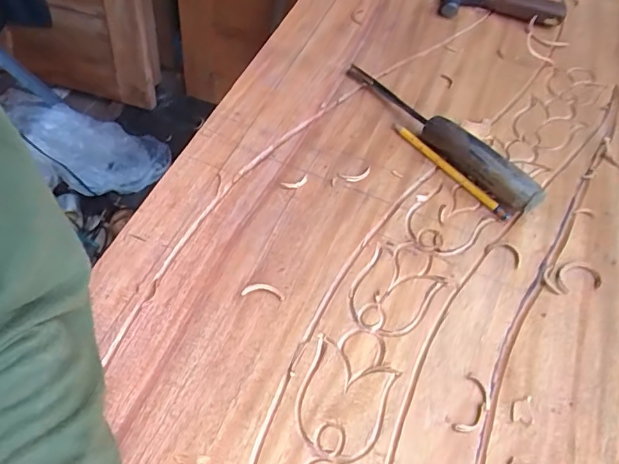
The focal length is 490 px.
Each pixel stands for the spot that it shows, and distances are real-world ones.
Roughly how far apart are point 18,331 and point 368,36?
48.4cm

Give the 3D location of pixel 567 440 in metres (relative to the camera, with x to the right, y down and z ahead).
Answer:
(0.182, 0.147, 0.353)

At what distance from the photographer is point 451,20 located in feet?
2.02

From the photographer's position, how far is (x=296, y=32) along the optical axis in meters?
0.59

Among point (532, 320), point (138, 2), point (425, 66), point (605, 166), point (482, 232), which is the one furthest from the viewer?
point (138, 2)

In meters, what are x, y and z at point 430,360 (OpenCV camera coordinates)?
(0.092, 0.098, 0.377)

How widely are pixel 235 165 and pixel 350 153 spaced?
0.378 ft

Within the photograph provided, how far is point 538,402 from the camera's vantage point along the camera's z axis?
36.5cm

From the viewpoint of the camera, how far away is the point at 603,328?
1.315 ft

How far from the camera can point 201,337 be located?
375 millimetres

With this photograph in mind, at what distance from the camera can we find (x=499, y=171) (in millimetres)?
437

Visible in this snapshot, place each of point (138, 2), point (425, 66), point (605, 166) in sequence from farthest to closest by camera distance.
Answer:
point (138, 2), point (425, 66), point (605, 166)

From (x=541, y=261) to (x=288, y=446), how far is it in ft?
0.87

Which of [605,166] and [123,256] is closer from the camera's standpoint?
[123,256]

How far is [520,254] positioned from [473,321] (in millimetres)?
84

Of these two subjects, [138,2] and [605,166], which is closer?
[605,166]

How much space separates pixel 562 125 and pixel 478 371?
0.30 metres

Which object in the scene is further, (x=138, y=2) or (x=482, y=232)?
(x=138, y=2)

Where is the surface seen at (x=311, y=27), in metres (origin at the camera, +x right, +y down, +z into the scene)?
(0.003, -0.252, 0.594)

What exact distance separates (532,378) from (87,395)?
0.31 meters

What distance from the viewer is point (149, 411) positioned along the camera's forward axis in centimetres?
34.5

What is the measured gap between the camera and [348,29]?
1.960 feet

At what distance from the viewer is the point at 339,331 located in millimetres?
385
